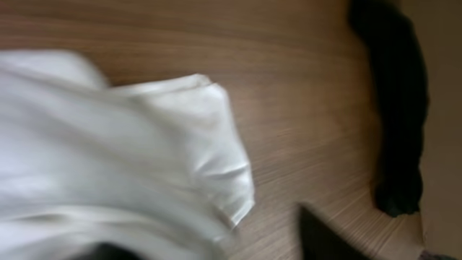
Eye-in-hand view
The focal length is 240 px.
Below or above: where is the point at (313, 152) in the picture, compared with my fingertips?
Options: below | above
above
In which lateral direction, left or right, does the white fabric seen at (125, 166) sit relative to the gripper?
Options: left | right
left
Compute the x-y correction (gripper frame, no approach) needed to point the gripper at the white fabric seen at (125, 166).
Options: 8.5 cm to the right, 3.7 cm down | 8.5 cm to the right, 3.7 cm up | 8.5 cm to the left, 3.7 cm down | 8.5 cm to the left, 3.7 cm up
8.5 cm to the left, 3.7 cm down
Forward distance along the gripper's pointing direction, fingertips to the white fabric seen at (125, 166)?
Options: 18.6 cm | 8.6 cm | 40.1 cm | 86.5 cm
8.6 cm
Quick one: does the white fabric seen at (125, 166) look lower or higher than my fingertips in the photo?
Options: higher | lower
higher
